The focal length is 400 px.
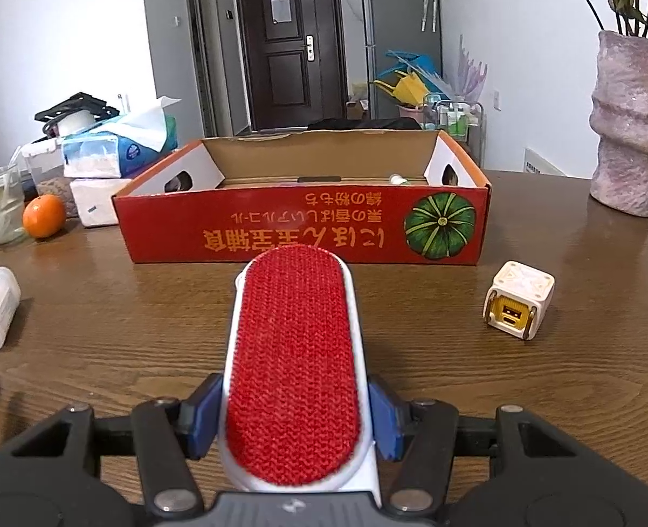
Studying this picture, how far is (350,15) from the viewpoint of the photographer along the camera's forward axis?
393.4 cm

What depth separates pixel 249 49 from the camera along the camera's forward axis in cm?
418.9

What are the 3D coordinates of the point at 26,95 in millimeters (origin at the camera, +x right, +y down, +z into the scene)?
(-2321, -1400, 2335)

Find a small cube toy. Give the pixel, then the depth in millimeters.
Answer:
[518, 298], 235 millimeters

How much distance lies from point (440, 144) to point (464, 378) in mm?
338

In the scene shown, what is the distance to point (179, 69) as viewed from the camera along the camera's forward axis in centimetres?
276.4

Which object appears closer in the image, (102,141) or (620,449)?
(620,449)

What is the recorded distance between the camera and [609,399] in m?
0.19

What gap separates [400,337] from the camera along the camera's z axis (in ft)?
0.84

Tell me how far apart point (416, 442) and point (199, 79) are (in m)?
3.77

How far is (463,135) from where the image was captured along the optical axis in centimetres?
177.9

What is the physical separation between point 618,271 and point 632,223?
0.548 feet

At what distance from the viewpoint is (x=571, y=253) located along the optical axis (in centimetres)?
34.3

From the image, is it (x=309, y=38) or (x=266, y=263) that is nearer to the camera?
(x=266, y=263)

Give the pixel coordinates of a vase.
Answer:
[631, 125]

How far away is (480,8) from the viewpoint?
162.7 centimetres

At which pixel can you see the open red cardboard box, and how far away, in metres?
(305, 228), 0.325 metres

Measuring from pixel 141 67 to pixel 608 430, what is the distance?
2.93 meters

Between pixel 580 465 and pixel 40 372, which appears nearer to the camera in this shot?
pixel 580 465

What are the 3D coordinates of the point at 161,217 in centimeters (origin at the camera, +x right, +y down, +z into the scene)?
(-14.2, -4.2, 33.1)
